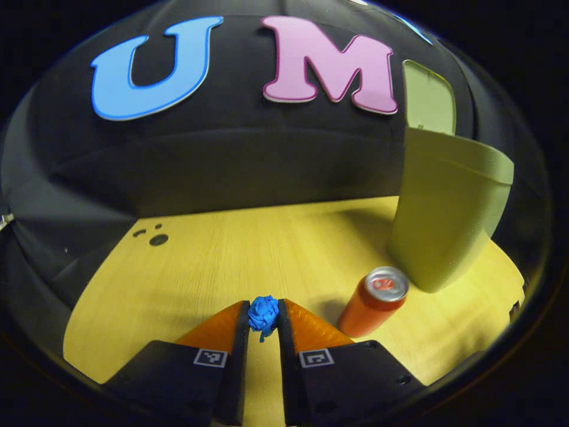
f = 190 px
From where the camera sits, does the point at [344, 189] lie nearer than the blue crumpled paper at [262, 313]?
A. No
B. Yes
Answer: A
How far does the camera sit from the point at [204, 280]?
A. 29.9 cm
B. 15.3 cm
Answer: A
The point at [393, 249] — depth?
A. 23.9 cm
B. 35.7 cm
Answer: B
Does the point at [104, 168] sit beyond the 60 cm mark from the camera?
A. Yes
B. No
Answer: B
Find the depth of the point at [149, 283].
A. 104.7 cm
B. 27.1 cm
C. 66.7 cm
D. 42.5 cm
Answer: B
In this picture, how far from the camera is the point at [272, 140]?
A. 69.4 cm
B. 39.3 cm
C. 22.3 cm
Answer: B
